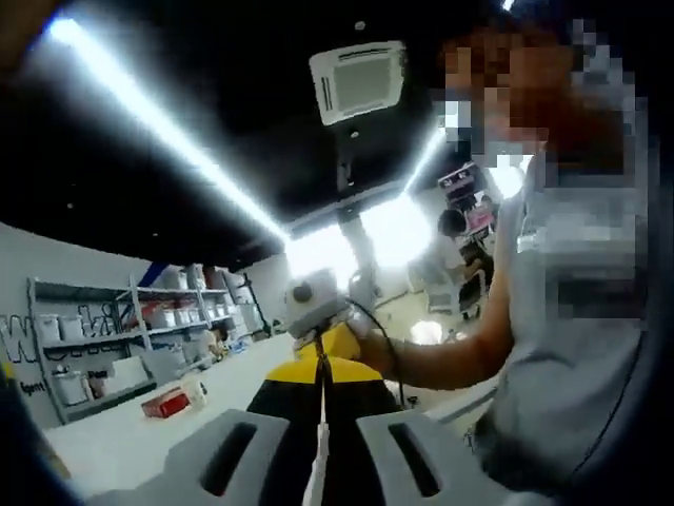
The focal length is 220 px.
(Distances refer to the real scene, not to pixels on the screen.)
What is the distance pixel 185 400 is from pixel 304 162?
121.58 inches

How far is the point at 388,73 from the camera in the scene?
1564 millimetres

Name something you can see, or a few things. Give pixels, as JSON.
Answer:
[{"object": "small red box", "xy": [165, 402]}]

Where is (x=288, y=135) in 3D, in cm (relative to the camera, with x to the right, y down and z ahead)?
(-52.4, -142.3, 232.6)

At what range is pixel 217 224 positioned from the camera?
11.357 feet

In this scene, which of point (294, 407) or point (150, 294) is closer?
point (294, 407)

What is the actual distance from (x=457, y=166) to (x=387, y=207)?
220.7cm

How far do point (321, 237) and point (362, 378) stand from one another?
537.2cm

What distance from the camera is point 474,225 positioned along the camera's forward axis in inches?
93.76

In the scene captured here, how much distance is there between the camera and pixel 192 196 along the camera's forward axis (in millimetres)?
2504

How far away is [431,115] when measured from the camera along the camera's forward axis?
105.75 inches

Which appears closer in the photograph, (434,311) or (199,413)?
(199,413)

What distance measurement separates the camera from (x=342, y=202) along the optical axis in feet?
16.168

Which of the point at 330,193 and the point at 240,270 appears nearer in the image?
the point at 330,193

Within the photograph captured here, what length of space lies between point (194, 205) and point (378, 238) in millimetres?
4023

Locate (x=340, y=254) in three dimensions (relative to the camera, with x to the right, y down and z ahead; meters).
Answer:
(0.193, -0.043, 5.291)

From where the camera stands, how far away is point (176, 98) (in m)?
1.141

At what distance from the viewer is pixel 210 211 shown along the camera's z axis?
9.936 feet
